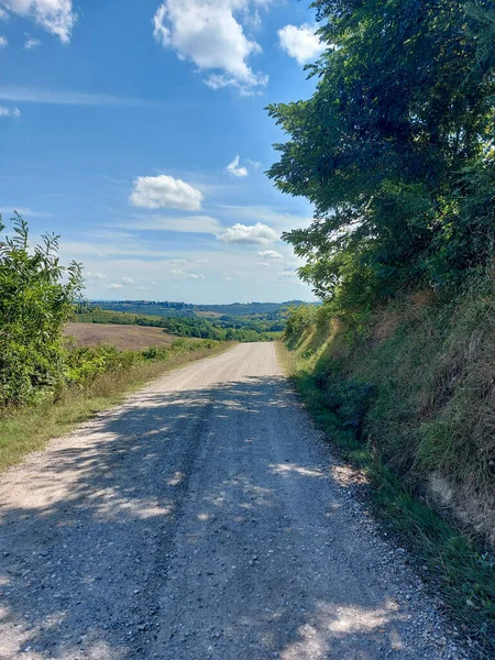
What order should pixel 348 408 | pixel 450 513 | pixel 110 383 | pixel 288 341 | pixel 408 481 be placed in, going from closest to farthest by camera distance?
pixel 450 513
pixel 408 481
pixel 348 408
pixel 110 383
pixel 288 341

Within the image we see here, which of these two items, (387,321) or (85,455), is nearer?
(85,455)

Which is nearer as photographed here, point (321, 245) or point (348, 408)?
point (348, 408)

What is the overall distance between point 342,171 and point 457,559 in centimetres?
850

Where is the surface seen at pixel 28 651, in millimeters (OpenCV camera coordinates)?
(-1476, 2165, 2324)

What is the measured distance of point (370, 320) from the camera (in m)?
10.3

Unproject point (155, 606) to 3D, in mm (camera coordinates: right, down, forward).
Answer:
(-722, 2176, 2717)

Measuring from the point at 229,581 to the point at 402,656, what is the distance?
1369 millimetres

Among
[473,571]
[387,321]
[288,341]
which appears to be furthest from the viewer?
[288,341]

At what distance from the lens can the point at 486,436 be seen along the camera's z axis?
3.85m

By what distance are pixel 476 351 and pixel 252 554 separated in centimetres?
389

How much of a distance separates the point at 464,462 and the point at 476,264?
3723 millimetres

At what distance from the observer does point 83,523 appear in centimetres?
384

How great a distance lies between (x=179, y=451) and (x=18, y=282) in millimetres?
5624

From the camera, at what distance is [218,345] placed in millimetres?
38156

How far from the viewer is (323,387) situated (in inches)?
440

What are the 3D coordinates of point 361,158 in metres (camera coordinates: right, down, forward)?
(2.61, -3.92, 7.93)

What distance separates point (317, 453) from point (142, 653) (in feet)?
13.8

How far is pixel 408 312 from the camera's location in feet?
26.3

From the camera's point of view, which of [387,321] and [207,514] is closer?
[207,514]

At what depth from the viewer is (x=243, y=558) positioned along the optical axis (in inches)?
130

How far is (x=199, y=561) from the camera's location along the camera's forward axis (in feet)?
10.7

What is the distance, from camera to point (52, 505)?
4.23 m
